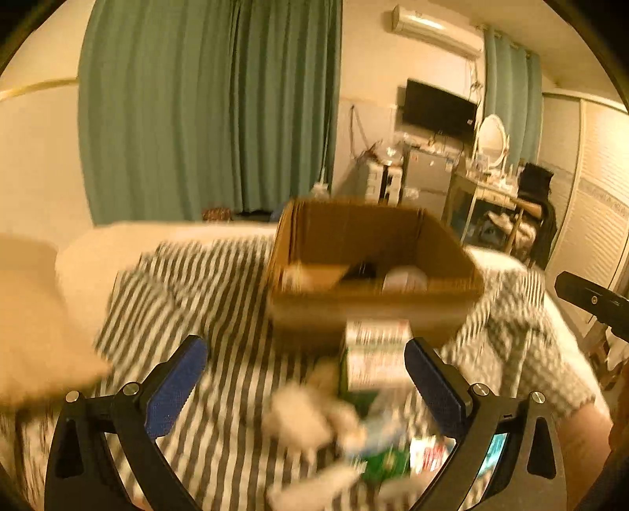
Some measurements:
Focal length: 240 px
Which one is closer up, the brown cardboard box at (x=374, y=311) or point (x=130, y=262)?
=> the brown cardboard box at (x=374, y=311)
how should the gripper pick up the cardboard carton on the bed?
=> Pinch one of its upright side walls near the rim and lift slowly so the contents don't shift.
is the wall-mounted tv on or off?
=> looks off, screen is dark
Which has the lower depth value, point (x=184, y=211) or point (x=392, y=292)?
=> point (x=392, y=292)
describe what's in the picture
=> A wrist-camera view of a bedroom, with two dark gripper jaws over a bed with striped bedding that holds a cardboard box and assorted small items, and green curtains, a TV and an air conditioner behind.
